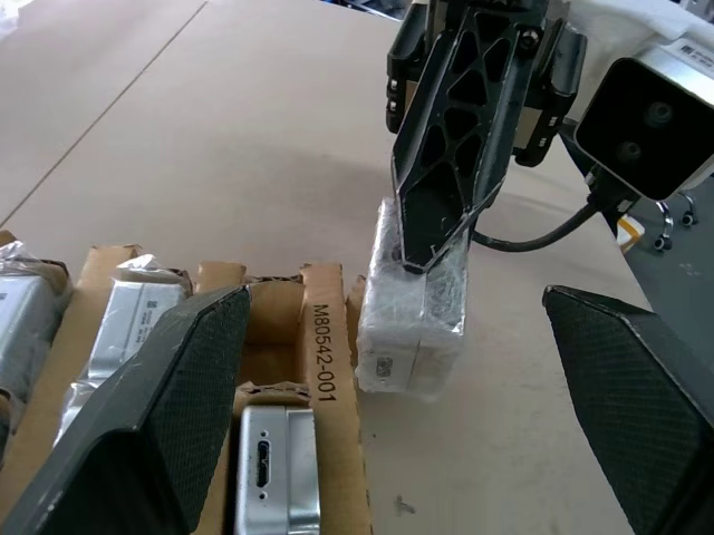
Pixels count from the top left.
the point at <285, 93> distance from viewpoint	15 inches
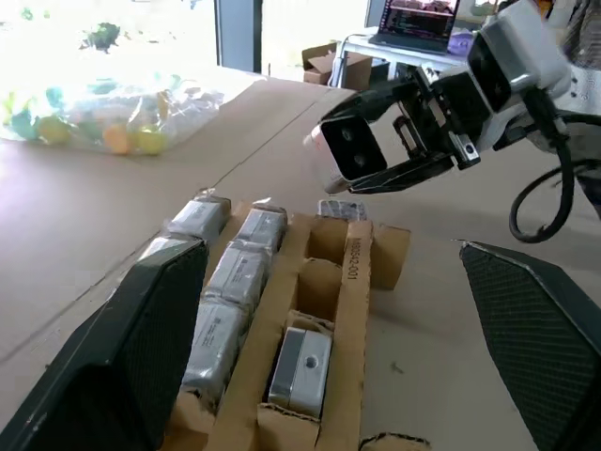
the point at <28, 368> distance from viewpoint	8 inches
